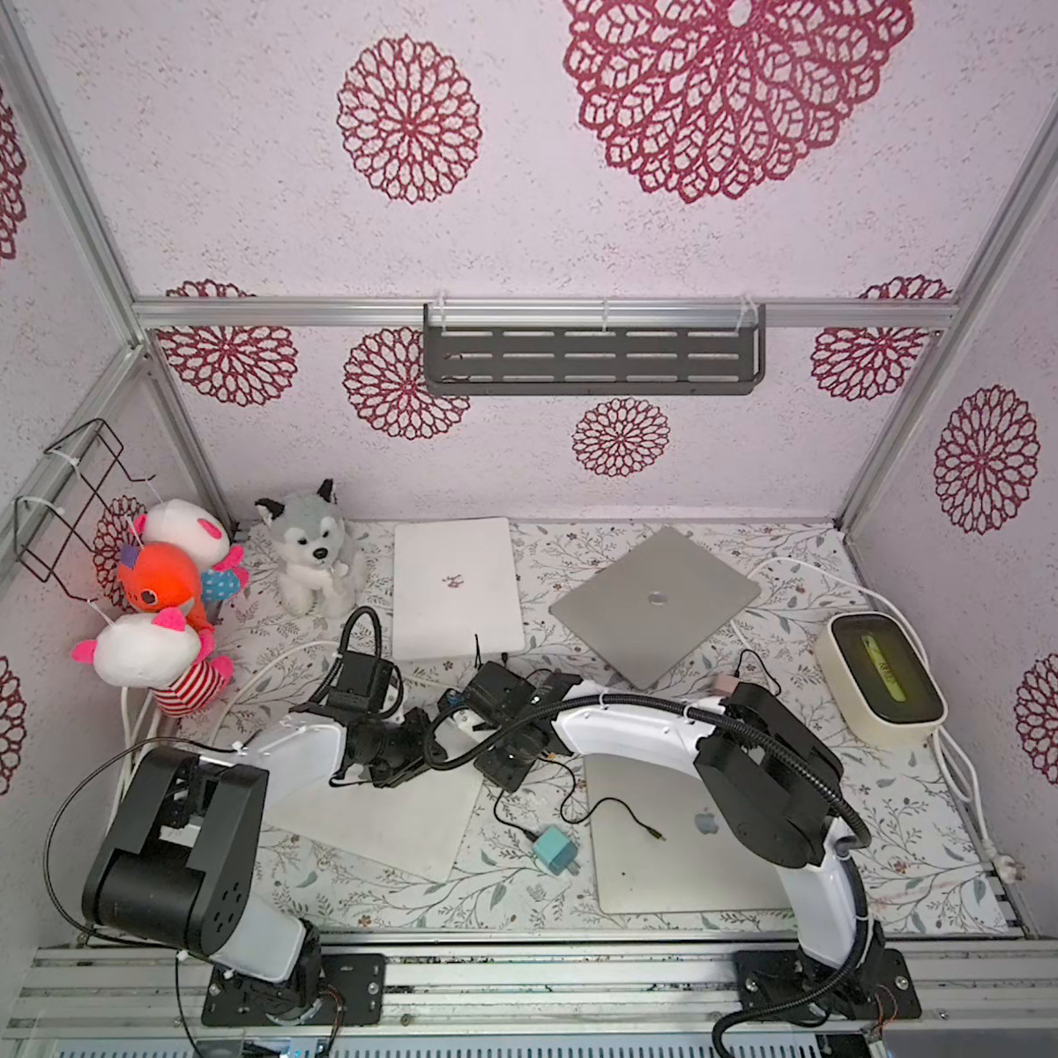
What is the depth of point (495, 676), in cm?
75.3
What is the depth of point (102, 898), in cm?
44.9
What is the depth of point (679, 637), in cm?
106.8
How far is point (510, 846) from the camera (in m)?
0.86
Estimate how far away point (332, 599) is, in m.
1.08
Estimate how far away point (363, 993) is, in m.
0.75
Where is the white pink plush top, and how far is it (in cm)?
(186, 524), 95.2 cm
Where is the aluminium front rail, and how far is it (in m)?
(437, 990), 0.769 m
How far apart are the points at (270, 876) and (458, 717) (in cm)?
31.4
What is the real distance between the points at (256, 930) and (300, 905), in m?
0.27
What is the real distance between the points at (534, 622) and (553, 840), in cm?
36.6
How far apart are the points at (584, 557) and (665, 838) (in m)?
0.51
